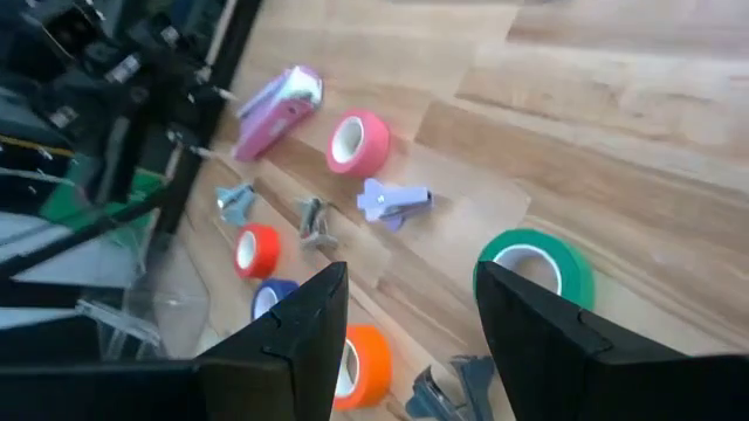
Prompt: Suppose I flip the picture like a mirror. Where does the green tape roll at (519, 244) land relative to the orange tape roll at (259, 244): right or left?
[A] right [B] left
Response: B

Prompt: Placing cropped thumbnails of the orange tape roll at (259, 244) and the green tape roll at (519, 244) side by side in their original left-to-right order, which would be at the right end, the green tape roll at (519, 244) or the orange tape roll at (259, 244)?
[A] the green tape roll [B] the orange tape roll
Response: A

